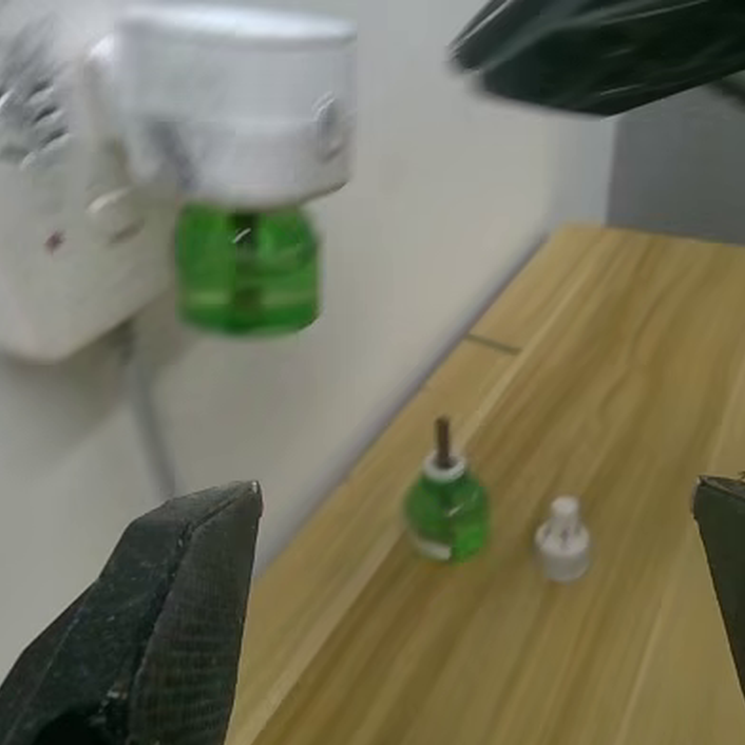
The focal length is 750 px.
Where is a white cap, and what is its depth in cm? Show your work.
Location: (565, 542)
Endpoints: (536, 548), (588, 531)
Span in the image = sqrt((588 - 536)^2 + (548 - 531)^2) = 55 px
Real span: about 2.7 cm
Distance from the camera = focal length * real span / span in the image = 750 * 2.7 / 55 = 36.8 cm
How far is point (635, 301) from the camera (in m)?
0.570
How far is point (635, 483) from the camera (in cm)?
41.2
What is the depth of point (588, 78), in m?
0.137
